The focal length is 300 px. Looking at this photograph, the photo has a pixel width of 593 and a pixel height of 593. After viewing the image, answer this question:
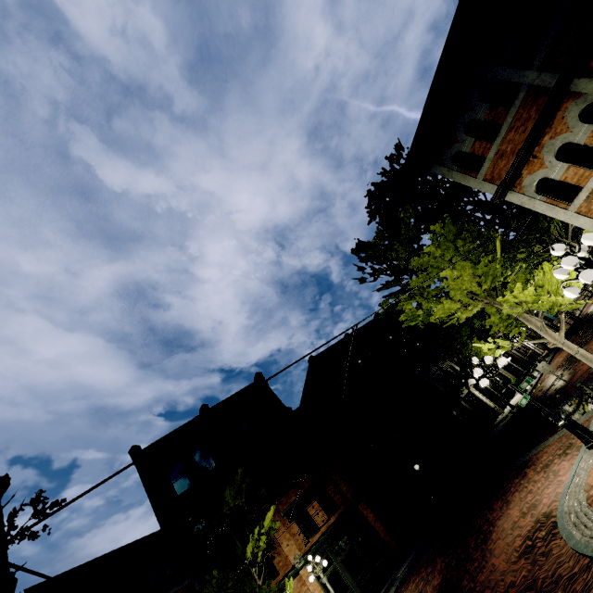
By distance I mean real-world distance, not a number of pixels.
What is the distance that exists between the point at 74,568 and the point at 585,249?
20582mm

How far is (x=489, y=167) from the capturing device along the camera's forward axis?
32.8 ft

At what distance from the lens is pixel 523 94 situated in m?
8.65

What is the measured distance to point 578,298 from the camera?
44.8 metres

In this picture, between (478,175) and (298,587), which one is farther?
(298,587)

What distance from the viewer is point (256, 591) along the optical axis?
43.7 feet

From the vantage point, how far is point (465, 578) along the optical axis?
31.8 feet

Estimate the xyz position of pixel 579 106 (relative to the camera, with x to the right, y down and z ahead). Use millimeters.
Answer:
(7582, -5100, 7941)

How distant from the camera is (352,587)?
1639 centimetres

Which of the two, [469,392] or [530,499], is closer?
[530,499]

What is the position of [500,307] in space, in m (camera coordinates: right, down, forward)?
(7.41, 0.39, 10.75)

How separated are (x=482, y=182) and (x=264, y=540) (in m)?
18.3

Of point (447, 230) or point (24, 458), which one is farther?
point (24, 458)

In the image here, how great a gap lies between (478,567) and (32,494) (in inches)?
4119

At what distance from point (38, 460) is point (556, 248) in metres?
112

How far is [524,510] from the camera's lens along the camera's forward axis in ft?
31.6

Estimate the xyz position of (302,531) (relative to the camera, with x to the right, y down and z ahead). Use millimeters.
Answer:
(347, 13541, 17094)

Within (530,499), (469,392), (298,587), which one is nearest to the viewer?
(530,499)

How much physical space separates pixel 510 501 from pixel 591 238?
1078cm

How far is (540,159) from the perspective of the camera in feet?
29.3

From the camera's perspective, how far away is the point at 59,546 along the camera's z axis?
72312 millimetres

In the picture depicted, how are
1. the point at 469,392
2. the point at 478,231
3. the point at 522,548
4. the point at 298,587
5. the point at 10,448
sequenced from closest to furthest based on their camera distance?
the point at 522,548, the point at 478,231, the point at 298,587, the point at 469,392, the point at 10,448

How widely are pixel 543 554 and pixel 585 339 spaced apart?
19572mm
